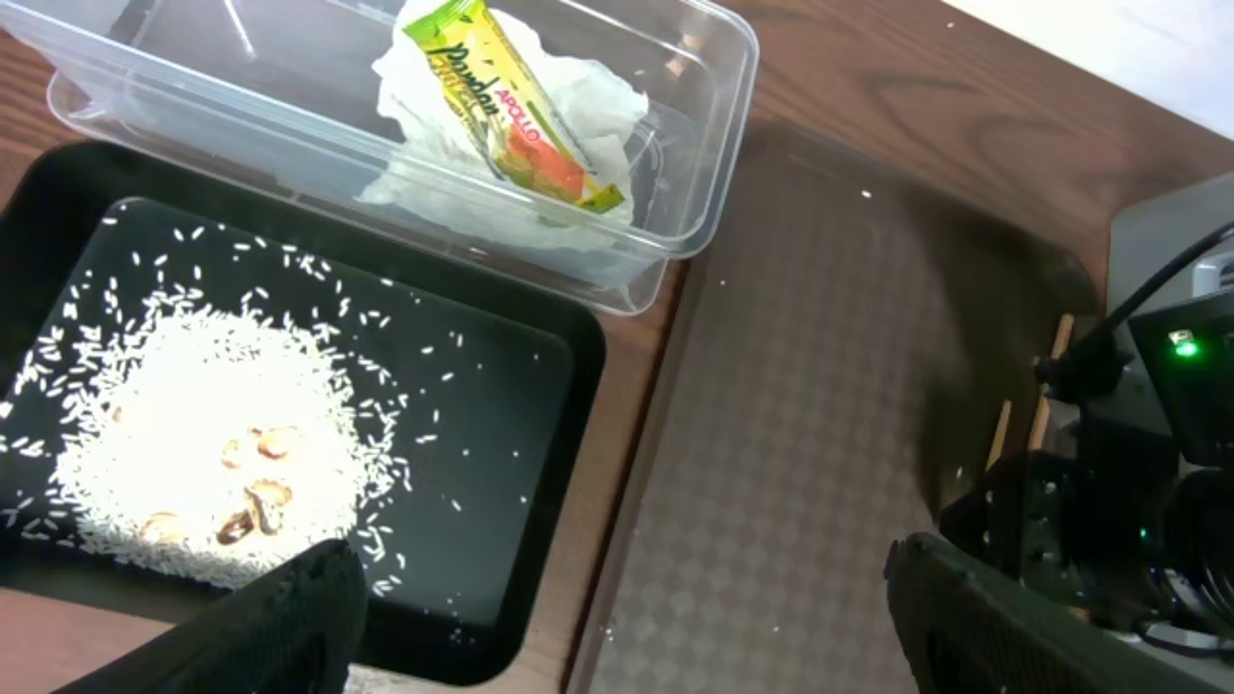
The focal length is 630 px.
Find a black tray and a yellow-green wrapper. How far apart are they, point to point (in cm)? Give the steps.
Black tray: pixel (500, 386), depth ≈ 34.3 cm
Yellow-green wrapper: pixel (513, 106), depth ≈ 33.1 cm
Gap in the image plane ≈ 14.9 cm
Depth gap = 34.3 - 33.1 = 1.2 cm
Straight-line distance = sqrt(gap in the image plane^2 + depth gap^2) = sqrt(14.9^2 + 1.2^2) = 14.9 cm
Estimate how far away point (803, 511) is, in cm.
37.2
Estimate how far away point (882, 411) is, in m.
0.40
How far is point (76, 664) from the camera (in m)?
0.27
